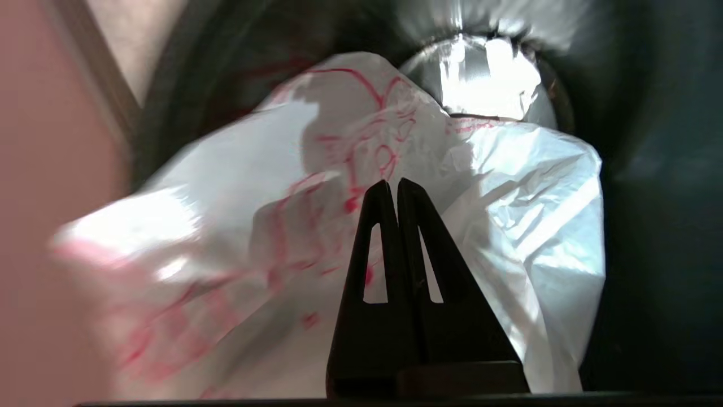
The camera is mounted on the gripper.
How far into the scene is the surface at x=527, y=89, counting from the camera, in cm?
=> 33.7
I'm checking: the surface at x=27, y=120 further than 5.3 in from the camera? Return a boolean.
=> True
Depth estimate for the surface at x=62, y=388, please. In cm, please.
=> 30.7
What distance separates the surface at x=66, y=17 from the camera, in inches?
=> 14.3
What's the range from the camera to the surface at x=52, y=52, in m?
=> 0.351
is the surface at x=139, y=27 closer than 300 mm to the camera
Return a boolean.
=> False
